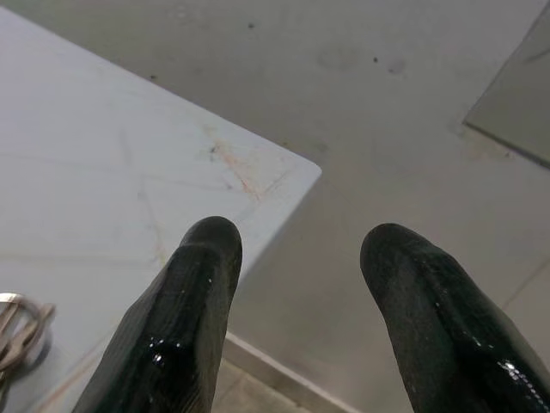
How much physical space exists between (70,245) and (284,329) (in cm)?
76.7

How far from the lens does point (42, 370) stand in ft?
0.509

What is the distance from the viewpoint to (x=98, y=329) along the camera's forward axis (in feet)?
0.585

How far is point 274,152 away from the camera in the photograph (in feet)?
1.593

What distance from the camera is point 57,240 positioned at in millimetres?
227

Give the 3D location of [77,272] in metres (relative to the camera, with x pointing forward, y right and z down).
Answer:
(0.211, -0.120, 0.039)

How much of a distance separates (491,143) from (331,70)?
311 mm

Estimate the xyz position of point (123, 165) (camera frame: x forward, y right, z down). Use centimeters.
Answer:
(32.7, -14.3, -3.9)

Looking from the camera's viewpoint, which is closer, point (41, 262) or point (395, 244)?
point (395, 244)

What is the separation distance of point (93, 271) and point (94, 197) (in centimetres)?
8.4

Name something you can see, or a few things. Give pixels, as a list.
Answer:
- metal key ring (17,331)

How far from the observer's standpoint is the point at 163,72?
31.62 inches

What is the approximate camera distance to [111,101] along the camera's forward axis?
43.5 centimetres

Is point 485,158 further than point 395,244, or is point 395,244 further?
point 485,158

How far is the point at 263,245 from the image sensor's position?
0.304 meters

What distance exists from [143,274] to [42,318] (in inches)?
2.40

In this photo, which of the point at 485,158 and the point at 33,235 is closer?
the point at 33,235

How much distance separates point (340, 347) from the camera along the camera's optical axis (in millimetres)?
882
